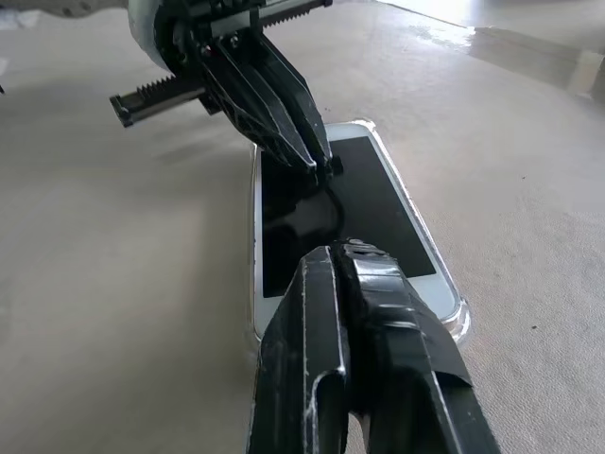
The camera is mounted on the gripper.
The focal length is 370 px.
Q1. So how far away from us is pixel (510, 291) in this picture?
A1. 12.7 centimetres.

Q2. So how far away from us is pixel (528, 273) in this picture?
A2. 13.2 centimetres.

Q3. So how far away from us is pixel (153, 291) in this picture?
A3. 13.7 centimetres.

